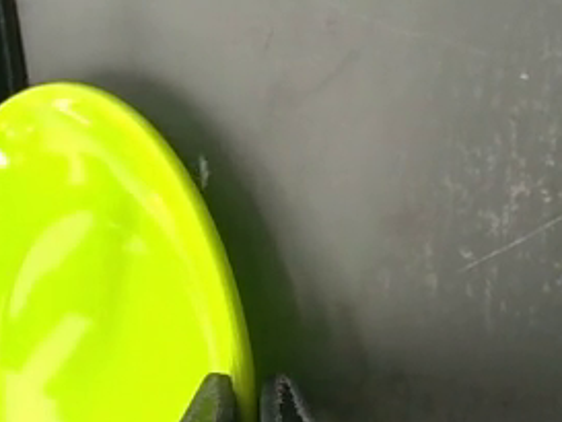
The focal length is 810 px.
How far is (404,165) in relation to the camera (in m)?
0.123

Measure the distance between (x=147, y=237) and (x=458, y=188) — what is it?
0.076m

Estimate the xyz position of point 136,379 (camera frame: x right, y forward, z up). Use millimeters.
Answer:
(-32, 178, -38)

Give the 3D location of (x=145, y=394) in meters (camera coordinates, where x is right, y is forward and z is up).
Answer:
(-0.030, 0.175, -0.041)

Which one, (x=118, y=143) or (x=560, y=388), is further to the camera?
(x=118, y=143)

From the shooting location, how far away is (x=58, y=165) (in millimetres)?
189

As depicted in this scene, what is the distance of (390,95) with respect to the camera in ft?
0.407

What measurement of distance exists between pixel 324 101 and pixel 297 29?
13 millimetres

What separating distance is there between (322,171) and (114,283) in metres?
0.067

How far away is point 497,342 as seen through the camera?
0.375ft

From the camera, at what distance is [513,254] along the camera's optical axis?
111 mm

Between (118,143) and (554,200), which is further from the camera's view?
(118,143)

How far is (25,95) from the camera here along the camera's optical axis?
0.185 meters

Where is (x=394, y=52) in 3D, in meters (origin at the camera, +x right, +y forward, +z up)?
(0.017, 0.123, 0.023)

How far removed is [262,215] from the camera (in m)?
0.152

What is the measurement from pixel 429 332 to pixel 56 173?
0.105 m

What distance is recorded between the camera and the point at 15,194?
204 mm

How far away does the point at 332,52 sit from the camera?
132 mm

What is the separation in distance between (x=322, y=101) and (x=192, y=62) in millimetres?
38

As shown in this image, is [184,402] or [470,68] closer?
[470,68]

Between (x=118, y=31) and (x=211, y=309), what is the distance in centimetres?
7.4
